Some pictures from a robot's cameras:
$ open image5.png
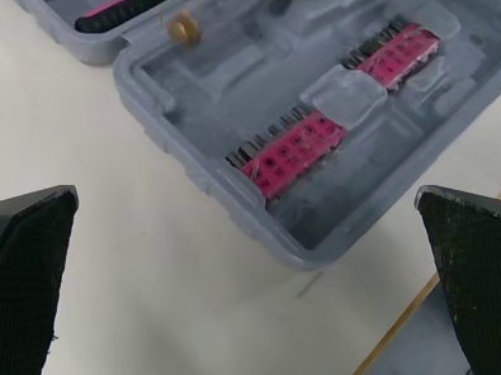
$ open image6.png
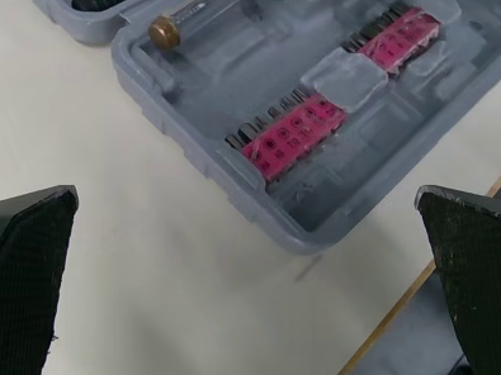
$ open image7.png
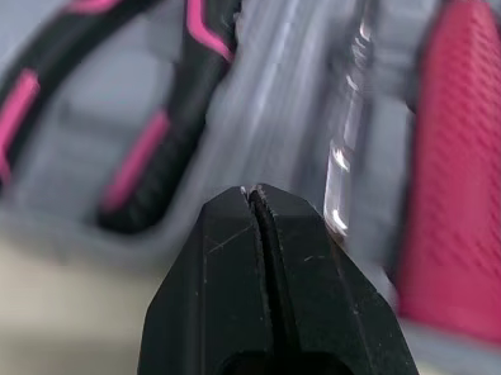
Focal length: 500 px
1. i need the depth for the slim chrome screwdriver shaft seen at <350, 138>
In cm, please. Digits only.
12.5
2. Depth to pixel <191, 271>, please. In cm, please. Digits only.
6.7
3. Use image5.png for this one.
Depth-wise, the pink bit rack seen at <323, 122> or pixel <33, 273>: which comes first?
pixel <33, 273>
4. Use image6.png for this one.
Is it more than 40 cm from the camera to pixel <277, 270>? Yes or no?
no
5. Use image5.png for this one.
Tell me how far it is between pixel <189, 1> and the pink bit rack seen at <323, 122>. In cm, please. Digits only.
8.3
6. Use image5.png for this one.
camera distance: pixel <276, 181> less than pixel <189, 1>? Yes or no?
yes
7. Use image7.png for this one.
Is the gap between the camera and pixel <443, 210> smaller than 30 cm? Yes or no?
yes
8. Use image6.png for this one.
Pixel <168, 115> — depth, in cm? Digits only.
18.4
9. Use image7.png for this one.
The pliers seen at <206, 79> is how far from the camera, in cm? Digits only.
12.4
